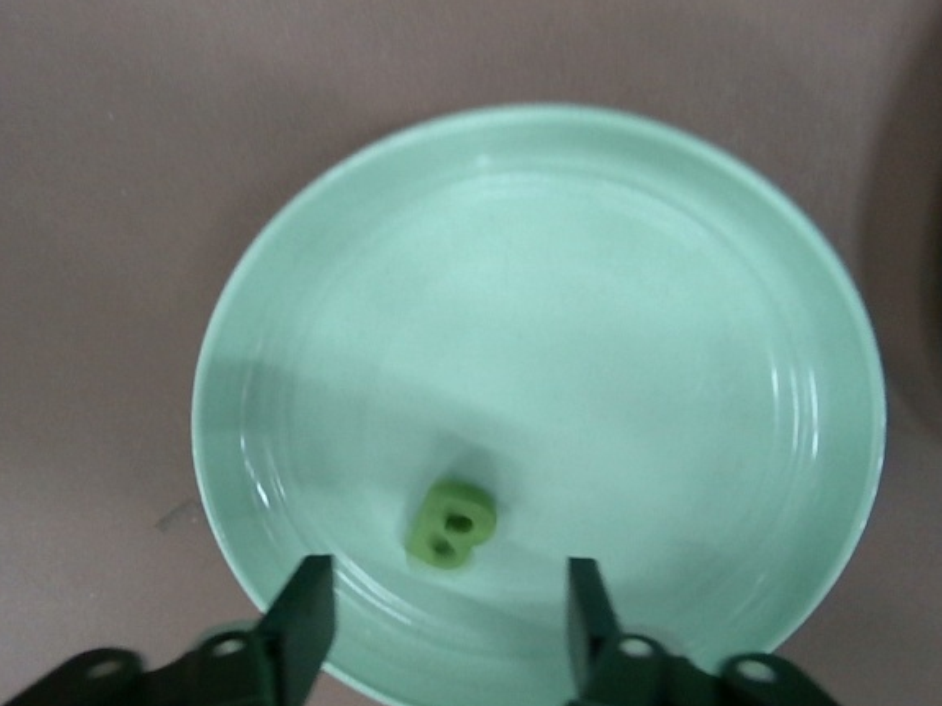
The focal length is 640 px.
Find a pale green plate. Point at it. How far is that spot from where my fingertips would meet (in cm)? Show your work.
Where the fingertips would meet: at (448, 610), depth ≈ 16.4 cm
Pale green plate: at (566, 310), depth ≈ 19.0 cm
Forward = object depth − fingertip depth = 19.0 − 16.4 = 2.6 cm
Right of the fingertips ≈ 3.3 cm
Down from the fingertips ≈ -8.0 cm
Total distance = √(forward² + right² + down²) = √(2.6² + 3.3² + (-8.0)²) = 9.0 cm
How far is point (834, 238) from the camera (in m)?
0.185
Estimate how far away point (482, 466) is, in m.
0.207
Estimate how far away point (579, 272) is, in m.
0.185
